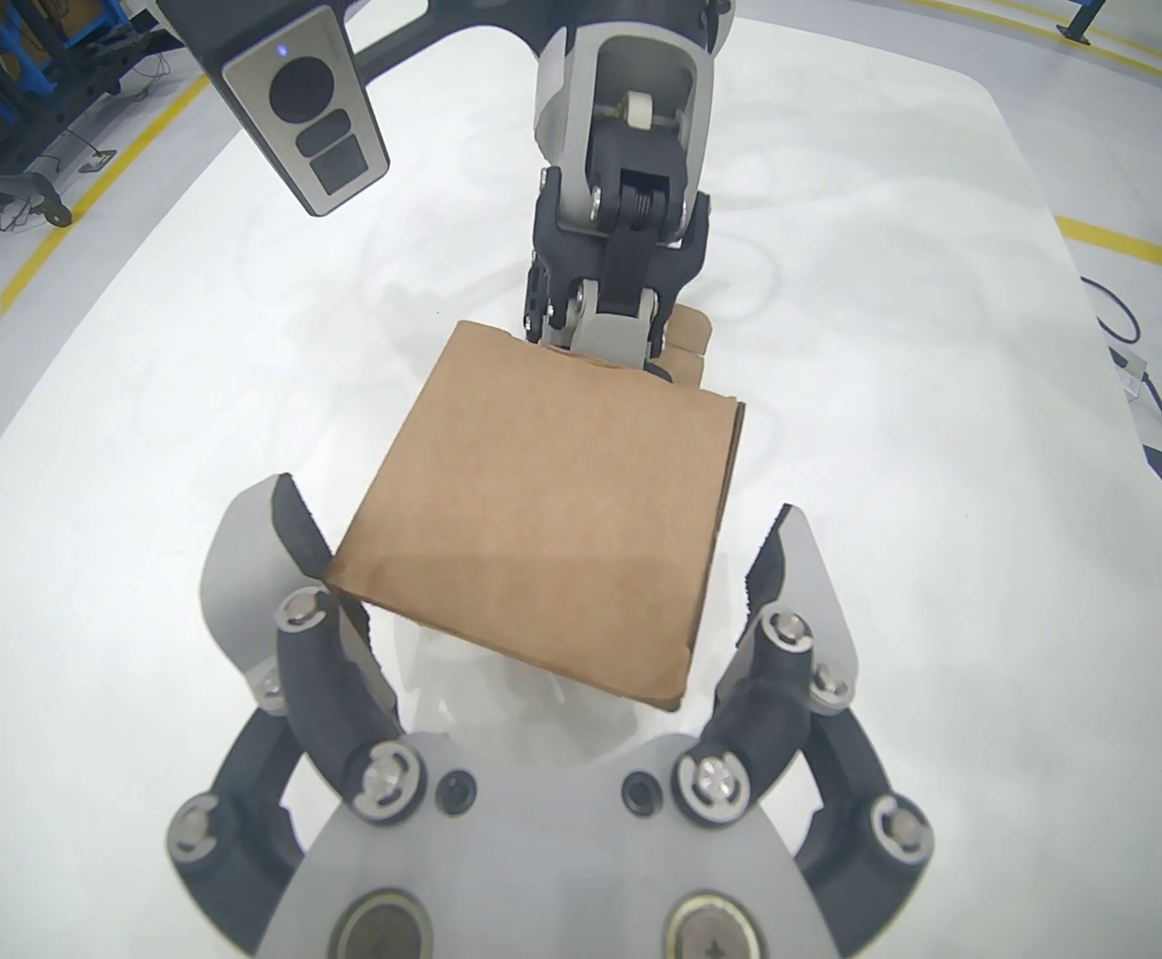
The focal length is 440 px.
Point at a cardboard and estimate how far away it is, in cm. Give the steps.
Location: (538, 514)
Opposite edges: (386, 457), (711, 557)
Span in the image = sqrt((711 - 386)^2 + (557 - 457)^2) = 340 px
Real span ≈ 7.9 cm
Distance from the camera = focal length * real span / span in the image = 440 * 7.9 / 340 = 10.2 cm
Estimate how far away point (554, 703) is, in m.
0.155
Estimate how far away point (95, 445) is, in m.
0.197
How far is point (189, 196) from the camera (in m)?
0.266
